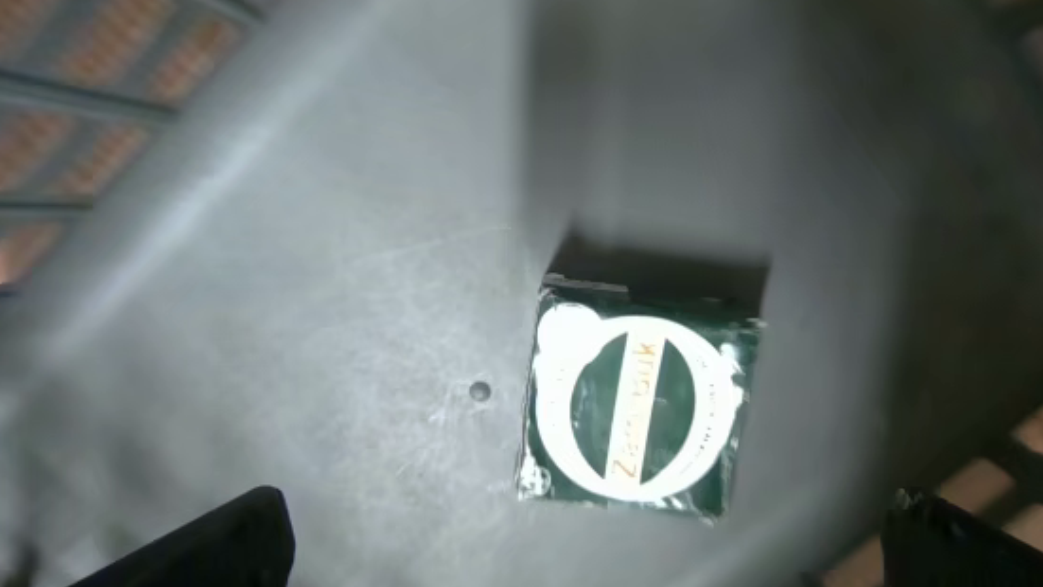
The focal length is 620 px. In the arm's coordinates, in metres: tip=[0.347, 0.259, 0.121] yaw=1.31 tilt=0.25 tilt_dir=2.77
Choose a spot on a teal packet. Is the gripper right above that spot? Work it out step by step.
Teal packet: pixel (642, 362)
Where the gripper would land: (570, 371)
Gap right in the picture ≈ 0.020 m
Gap up in the picture ≈ 0.002 m
Picture right, in the arm's axes = (cos(yaw), sin(yaw)) = (cos(1.31), sin(1.31)) = (0.258, 0.966)
Picture up, in the arm's axes = (-sin(yaw), cos(yaw)) = (-0.966, 0.258)
Move = gap right · picture right + gap up · picture up = 0.020 · (0.258, 0.966) + 0.002 · (-0.966, 0.258) = (0.003, 0.020) m
New position = tip + move = (0.347, 0.259) + (0.003, 0.020) = (0.350, 0.279) m
Length of the move = √(0.003² + 0.020²) = 0.02022 m
Lined up (within 0.02 m)? 0.02022 ≥ 0.02, so no
